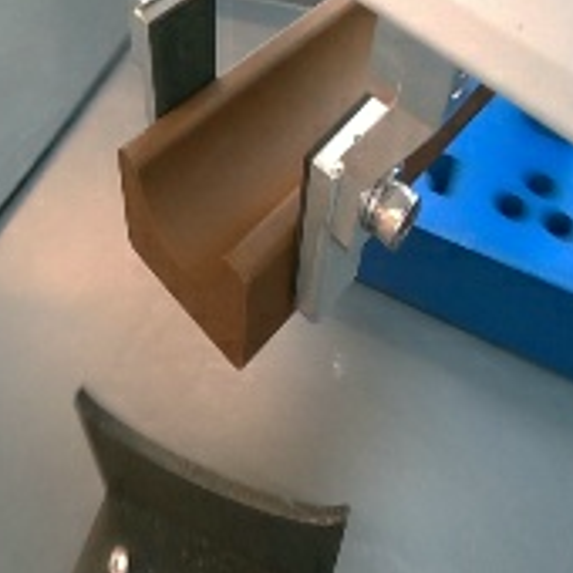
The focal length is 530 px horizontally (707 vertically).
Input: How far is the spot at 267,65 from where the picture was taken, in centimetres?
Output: 15.7 centimetres
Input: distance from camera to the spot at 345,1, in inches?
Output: 7.0 inches
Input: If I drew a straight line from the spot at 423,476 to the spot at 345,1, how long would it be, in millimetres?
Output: 193 millimetres
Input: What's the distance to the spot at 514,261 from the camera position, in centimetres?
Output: 30.6 centimetres
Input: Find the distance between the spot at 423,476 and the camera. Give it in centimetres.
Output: 29.1 centimetres
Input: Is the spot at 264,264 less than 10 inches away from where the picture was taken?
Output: yes
